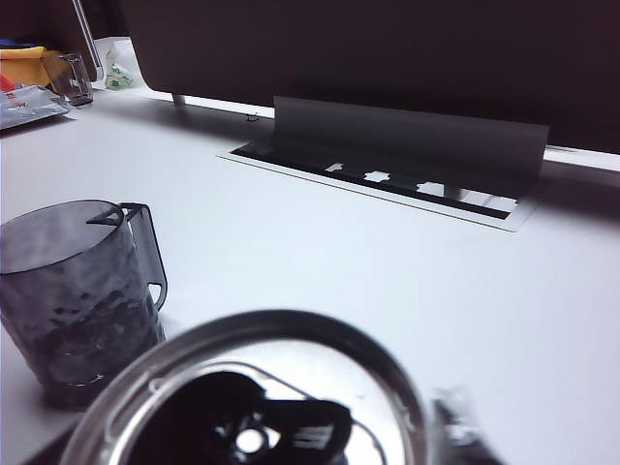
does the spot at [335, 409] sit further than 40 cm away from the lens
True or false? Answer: false
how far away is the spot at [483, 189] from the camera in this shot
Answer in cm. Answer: 43.1 cm
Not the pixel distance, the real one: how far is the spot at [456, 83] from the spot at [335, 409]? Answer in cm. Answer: 37.0 cm
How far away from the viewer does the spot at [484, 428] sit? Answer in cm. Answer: 21.7 cm
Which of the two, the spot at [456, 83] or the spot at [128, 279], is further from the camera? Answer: the spot at [456, 83]
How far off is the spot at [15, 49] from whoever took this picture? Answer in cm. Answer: 94.1 cm
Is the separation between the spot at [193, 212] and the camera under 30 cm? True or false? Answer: false
